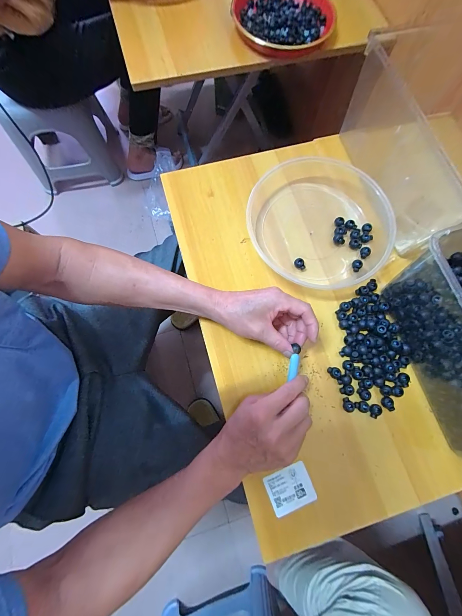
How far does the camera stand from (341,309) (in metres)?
0.40

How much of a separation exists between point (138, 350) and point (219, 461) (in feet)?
0.94

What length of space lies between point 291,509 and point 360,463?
112 mm

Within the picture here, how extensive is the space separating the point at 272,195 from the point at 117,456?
534 mm

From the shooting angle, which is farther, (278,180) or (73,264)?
(278,180)

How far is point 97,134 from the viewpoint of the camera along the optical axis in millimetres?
946

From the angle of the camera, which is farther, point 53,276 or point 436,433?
point 436,433

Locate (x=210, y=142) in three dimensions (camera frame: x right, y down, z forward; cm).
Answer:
(-8.5, -67.0, 103.4)

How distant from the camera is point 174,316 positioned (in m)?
0.88

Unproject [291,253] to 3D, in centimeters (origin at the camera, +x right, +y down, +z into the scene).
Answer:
(10.1, -9.1, 42.8)

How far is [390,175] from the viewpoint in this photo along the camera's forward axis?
48.1 cm

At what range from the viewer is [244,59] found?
541 mm

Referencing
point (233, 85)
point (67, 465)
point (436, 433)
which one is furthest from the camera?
point (233, 85)

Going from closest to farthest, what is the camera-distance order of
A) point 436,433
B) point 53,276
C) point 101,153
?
point 53,276 → point 436,433 → point 101,153

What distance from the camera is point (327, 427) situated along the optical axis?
0.36 metres

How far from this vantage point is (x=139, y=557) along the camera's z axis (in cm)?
27.9

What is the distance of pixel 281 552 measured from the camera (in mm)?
319

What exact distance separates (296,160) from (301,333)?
0.29 m

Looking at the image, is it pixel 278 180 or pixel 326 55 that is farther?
pixel 326 55

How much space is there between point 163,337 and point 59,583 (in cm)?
66.1

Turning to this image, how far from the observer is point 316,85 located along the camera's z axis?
28.61 inches

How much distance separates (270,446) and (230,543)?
71.5cm

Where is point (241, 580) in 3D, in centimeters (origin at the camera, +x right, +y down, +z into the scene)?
(2.8, 75.2, 70.3)
